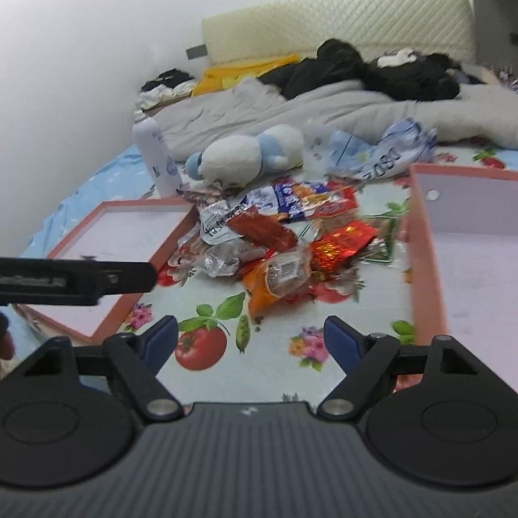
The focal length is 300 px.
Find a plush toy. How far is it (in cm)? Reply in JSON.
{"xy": [236, 159], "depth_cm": 57.5}
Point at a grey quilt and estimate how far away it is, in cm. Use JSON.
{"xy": [473, 110], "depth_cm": 55.6}
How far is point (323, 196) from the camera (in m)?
0.513
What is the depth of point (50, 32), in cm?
104.9
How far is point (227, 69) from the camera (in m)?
1.694
